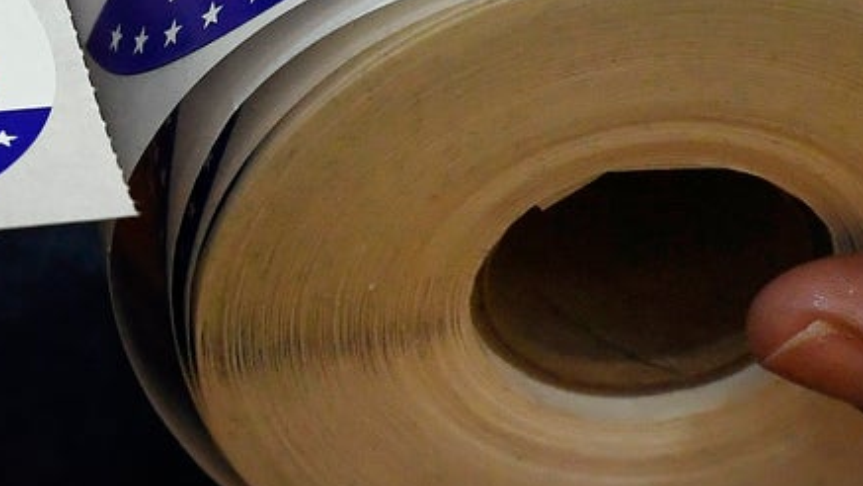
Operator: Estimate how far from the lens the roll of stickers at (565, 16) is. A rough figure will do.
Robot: I'd say 24 cm.
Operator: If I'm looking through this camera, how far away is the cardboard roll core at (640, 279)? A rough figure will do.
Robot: Looks like 28 cm.
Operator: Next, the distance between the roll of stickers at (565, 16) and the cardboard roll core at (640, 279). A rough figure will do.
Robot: Around 4 cm.
